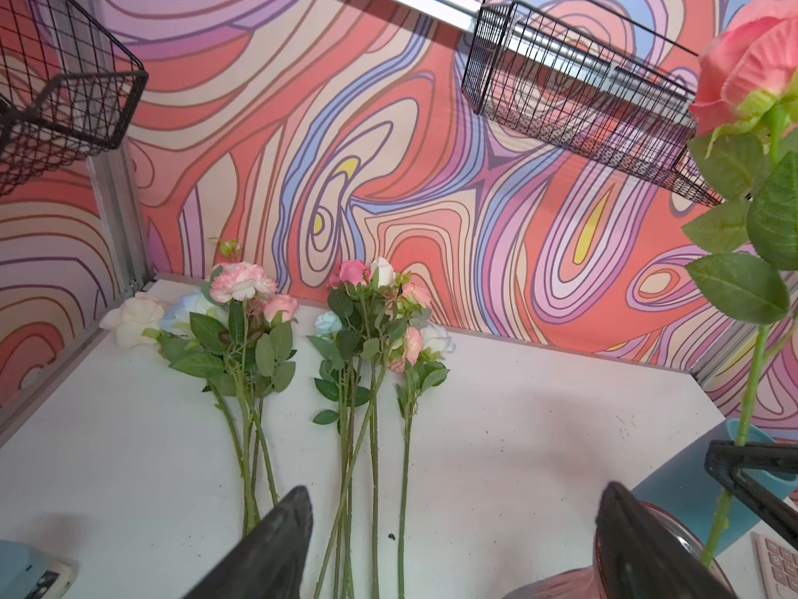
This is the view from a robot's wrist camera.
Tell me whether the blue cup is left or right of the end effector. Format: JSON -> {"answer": "right"}
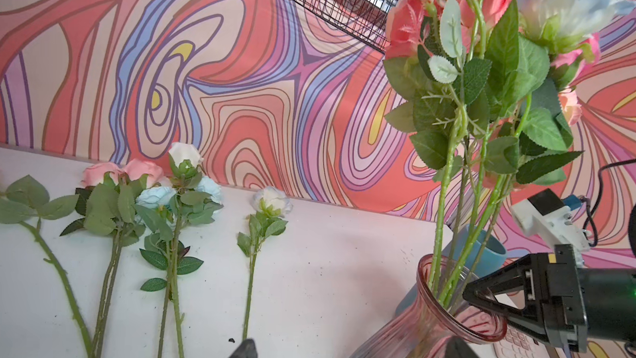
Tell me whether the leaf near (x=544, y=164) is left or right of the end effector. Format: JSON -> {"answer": "right"}
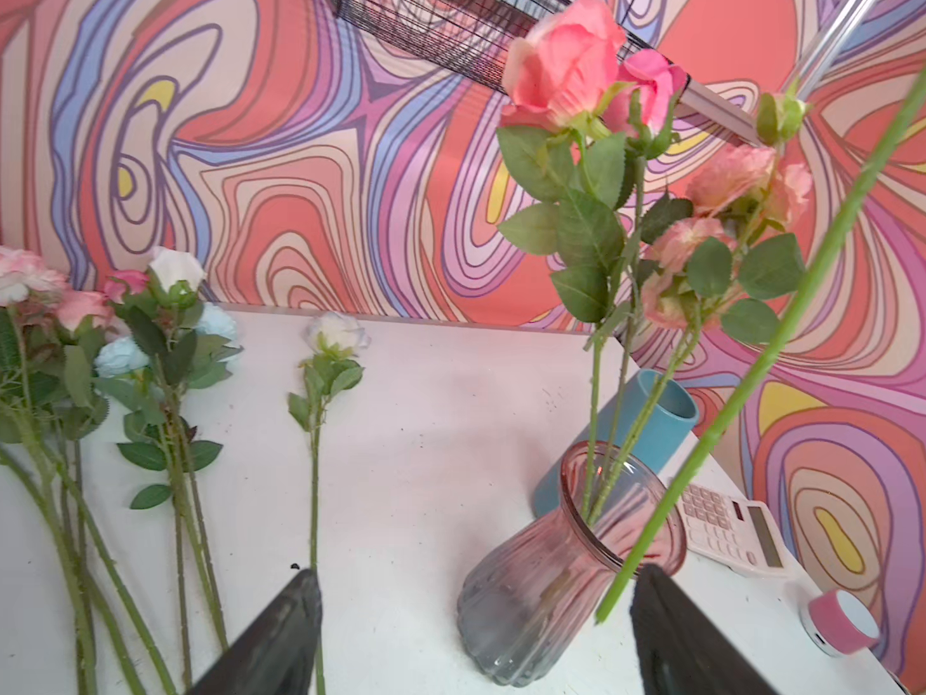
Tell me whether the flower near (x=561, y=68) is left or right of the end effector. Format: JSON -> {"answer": "right"}
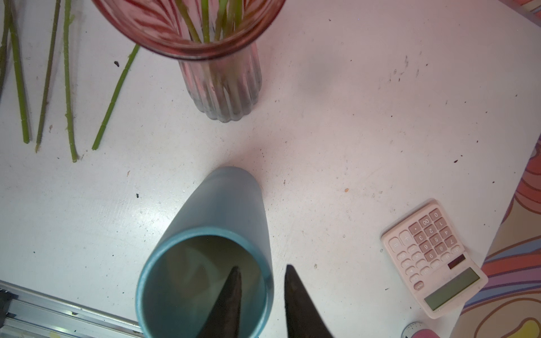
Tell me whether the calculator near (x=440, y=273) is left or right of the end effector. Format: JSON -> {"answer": "right"}
